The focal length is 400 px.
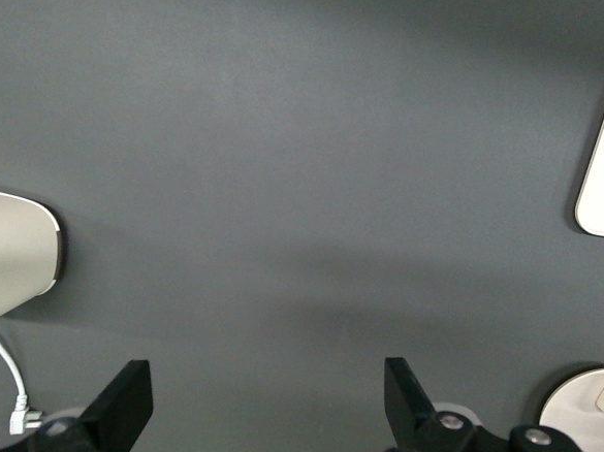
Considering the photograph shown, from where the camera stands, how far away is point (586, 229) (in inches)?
21.03

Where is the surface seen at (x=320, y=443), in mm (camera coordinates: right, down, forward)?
(28, 334, 605)

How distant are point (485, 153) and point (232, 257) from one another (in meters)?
0.361

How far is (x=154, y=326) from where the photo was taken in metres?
0.565

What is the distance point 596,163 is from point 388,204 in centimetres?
26.8

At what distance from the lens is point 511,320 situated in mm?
568

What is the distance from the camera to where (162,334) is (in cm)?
56.8

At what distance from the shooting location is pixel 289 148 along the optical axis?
1.700 feet

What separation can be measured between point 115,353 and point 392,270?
41.8 cm

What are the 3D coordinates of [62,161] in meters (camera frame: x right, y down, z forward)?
(-0.315, -0.085, 0.518)

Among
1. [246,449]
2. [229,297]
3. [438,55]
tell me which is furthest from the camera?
[246,449]

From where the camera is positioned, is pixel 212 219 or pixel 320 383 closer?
pixel 212 219

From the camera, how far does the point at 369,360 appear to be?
0.579m

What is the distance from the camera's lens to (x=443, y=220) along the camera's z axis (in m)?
0.539

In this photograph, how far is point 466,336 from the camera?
1.879ft

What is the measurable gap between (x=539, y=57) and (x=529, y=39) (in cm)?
2.5

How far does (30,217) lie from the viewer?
48.6 centimetres

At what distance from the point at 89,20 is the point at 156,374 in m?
0.483

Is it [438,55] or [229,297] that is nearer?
[438,55]

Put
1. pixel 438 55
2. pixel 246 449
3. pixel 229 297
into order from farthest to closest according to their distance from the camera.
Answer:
pixel 246 449, pixel 229 297, pixel 438 55

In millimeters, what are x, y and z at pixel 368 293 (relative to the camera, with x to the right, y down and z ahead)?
(92, 94, 559)

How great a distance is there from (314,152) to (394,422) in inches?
16.45
